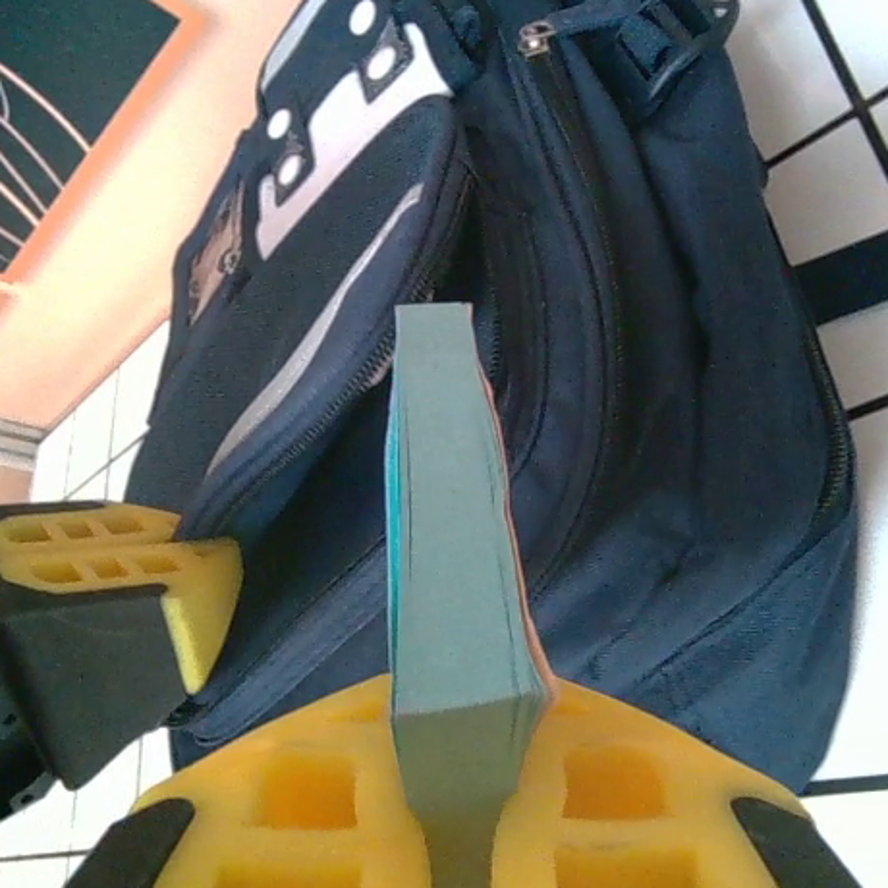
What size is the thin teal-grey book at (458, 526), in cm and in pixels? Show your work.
Actual size ≈ 6.6 cm
Opposite edges: (445, 304), (478, 840)
Size in pixels = √((478 − 445)² + (840 − 304)²) = 537 px
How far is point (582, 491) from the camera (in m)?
0.18
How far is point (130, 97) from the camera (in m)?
0.49
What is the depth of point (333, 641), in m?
0.21
